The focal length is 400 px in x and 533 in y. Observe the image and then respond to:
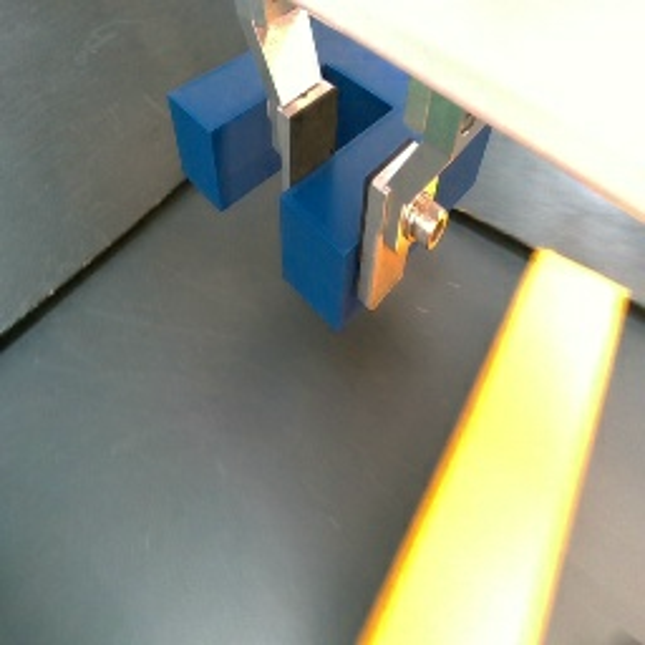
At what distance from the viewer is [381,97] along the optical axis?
0.189 meters

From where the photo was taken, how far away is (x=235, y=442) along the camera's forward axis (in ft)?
0.601

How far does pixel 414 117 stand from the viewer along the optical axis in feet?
0.348

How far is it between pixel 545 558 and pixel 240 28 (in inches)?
12.37

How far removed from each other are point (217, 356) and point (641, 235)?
0.762 ft

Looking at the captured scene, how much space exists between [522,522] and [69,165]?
25.9 centimetres

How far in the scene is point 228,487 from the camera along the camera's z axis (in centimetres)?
17.3

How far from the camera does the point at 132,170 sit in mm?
247

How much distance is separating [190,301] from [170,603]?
0.118 metres

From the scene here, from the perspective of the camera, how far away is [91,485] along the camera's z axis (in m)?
0.174

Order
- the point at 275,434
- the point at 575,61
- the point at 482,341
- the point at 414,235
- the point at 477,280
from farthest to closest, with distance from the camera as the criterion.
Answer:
1. the point at 477,280
2. the point at 482,341
3. the point at 275,434
4. the point at 414,235
5. the point at 575,61

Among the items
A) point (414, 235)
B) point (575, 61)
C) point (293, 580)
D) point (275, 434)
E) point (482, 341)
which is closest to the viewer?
point (575, 61)

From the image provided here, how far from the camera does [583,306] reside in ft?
0.568

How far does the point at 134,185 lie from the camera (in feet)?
0.812

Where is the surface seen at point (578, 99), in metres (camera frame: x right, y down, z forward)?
(0.039, -0.025, 0.058)

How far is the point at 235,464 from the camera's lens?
0.583ft

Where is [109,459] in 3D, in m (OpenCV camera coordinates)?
(-0.094, 0.046, 0.179)

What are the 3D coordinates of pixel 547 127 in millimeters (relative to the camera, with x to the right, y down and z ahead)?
(36, -23, 61)

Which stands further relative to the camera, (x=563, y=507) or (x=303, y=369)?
(x=303, y=369)

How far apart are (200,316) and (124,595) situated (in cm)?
10.7

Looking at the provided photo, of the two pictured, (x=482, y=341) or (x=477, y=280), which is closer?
(x=482, y=341)

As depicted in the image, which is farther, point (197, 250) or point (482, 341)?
point (197, 250)
